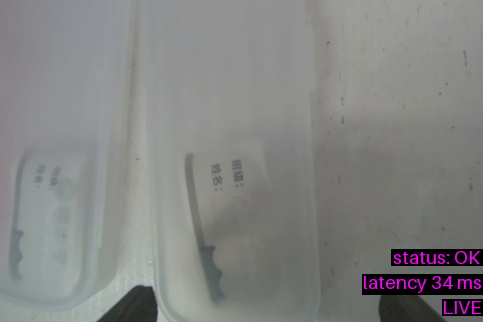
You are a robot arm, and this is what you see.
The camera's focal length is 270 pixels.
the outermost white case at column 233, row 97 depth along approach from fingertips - 5 cm
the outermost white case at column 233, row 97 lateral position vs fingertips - Left 1 cm
